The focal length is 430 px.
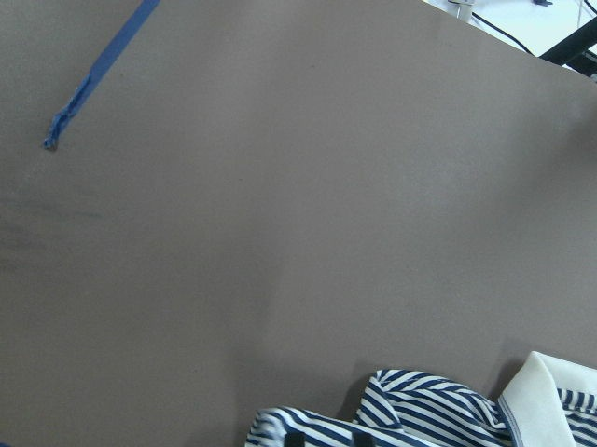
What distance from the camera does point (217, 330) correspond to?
25.1 centimetres

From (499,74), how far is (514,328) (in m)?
0.216

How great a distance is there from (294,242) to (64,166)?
0.475 ft

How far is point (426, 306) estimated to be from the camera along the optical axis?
28.9 cm

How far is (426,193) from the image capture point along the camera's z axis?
0.318 metres

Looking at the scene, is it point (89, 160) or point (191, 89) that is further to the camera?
point (191, 89)

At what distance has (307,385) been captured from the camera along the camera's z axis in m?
0.255

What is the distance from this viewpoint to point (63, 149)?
10.18 inches

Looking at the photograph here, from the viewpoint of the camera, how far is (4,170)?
0.808 ft

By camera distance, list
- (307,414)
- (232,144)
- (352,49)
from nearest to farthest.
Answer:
(307,414)
(232,144)
(352,49)

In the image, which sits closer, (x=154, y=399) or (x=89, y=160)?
(x=154, y=399)

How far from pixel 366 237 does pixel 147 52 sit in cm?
19.3

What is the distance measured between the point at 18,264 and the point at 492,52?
39.4 centimetres

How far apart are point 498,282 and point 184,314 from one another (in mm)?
218

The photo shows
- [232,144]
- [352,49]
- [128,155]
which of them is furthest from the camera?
[352,49]

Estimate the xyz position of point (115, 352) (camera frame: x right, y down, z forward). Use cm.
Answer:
(-9.9, 6.8, 23.4)

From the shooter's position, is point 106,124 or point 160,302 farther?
point 106,124

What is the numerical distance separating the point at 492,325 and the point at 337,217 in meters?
0.131

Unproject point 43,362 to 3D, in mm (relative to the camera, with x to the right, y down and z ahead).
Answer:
(-132, 71, 223)

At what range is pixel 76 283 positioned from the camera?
0.783 ft

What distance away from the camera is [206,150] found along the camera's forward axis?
0.282m

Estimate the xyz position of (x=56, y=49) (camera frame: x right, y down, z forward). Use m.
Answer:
(-0.155, -0.113, 0.276)

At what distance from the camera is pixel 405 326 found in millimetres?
281
